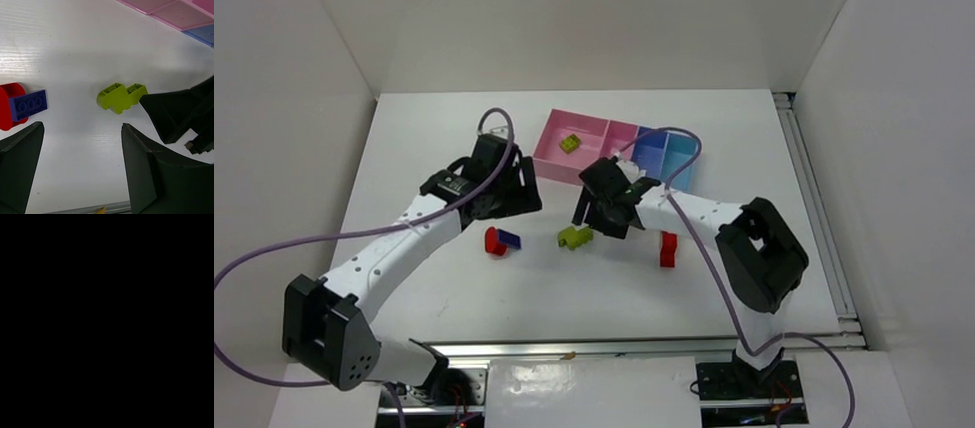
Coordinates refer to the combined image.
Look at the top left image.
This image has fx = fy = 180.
For alignment with the dark blue lego at pixel (28, 105), what lateral step should the arm take (centimetres)? Use a full sentence. The horizontal offset in the image from the tool tip to the dark blue lego at pixel (28, 105) is 7.7 centimetres left.
Where is the red lego at pixel (1, 107) left-right relative to the gripper fingers, and how far (centimetres)? Use a full sentence. The arm's lateral step to align the jaws with the red lego at pixel (1, 107) is 11.0 centimetres left.
Along the gripper's pointing direction, how far is the fingertip plane from the dark blue lego at pixel (28, 105) (centimetres)? Use a full sentence. Depth-wise, along the approach, the dark blue lego at pixel (28, 105) lies in front of the fingers by 7.8 centimetres.
Forward distance along the gripper's axis, fingertips to the red lego at pixel (1, 107) (centimetres)? Use a full sentence. The remaining forward travel before the fingers are even with the red lego at pixel (1, 107) is 6.8 centimetres.
